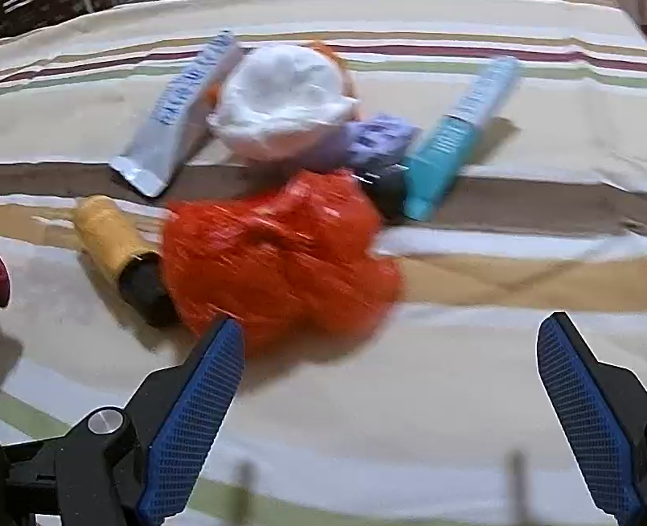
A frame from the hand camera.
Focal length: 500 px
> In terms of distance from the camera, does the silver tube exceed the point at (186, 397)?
yes
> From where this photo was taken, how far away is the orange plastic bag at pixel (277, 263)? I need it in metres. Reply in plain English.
It's about 0.152 m away.
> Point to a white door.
The camera can't see the white door from here.
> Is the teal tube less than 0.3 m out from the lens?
yes
